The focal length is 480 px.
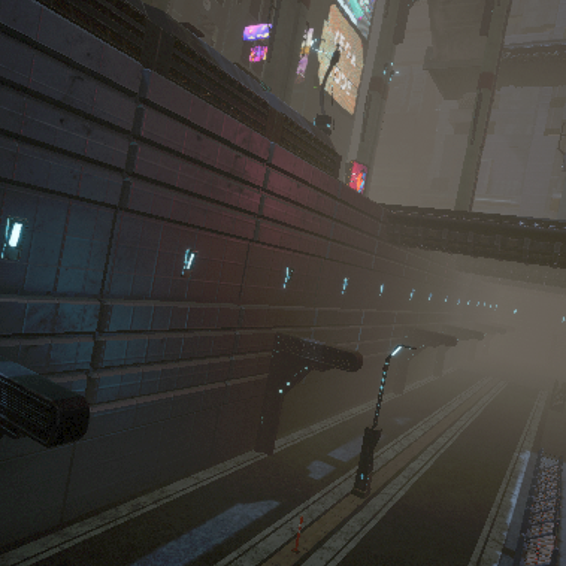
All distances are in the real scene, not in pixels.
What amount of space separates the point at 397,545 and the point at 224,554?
5455mm

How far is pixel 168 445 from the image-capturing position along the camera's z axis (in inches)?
604

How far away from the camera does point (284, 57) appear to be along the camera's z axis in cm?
2396

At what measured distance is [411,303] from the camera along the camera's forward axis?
36.1 meters

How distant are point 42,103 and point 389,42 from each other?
102 feet

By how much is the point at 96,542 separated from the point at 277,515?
543cm

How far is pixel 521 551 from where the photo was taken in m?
14.1

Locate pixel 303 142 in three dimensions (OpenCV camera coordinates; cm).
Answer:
(85, -596, 2012)

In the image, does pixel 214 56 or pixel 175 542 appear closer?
pixel 175 542

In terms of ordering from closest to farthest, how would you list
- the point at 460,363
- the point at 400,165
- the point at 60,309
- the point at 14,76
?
the point at 14,76 → the point at 60,309 → the point at 460,363 → the point at 400,165

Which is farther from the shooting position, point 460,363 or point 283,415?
point 460,363

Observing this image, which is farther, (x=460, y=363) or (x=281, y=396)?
(x=460, y=363)

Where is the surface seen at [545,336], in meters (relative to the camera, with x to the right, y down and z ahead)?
(40.49, 8.21, 75.37)

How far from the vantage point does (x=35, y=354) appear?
34.7 feet

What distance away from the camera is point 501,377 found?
52771 mm

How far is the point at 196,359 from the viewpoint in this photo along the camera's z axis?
15.8m

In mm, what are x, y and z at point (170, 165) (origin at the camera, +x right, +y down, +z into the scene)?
(-3100, -3259, 12991)

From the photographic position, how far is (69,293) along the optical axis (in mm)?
11506

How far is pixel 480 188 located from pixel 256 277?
136ft

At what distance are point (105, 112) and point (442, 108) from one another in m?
61.5

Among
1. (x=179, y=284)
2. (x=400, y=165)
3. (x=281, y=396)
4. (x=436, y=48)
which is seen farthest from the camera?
(x=400, y=165)

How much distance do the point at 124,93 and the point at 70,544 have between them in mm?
11119

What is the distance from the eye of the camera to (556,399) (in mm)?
42805
